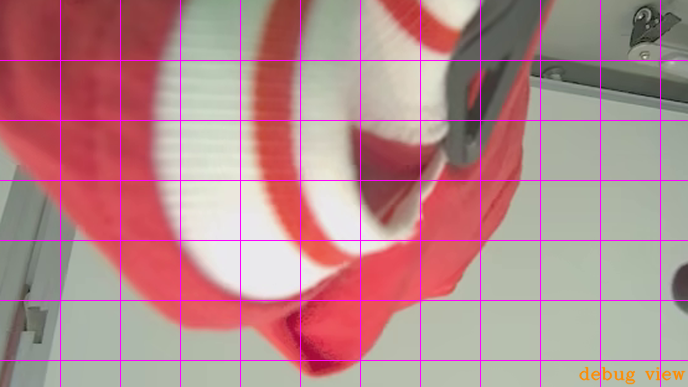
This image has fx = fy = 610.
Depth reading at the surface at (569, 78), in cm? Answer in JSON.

{"value_cm": 106.2}

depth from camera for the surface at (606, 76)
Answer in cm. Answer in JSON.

{"value_cm": 103.6}

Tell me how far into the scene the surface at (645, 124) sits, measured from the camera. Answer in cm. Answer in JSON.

{"value_cm": 96.3}

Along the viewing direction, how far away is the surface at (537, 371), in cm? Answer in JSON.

{"value_cm": 77.5}

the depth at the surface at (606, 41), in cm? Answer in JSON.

{"value_cm": 95.4}

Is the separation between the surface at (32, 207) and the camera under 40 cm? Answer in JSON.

{"value": false}

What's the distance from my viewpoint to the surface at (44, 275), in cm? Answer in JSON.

{"value_cm": 74.1}

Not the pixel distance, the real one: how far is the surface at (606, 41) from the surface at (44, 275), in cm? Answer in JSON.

{"value_cm": 86.1}

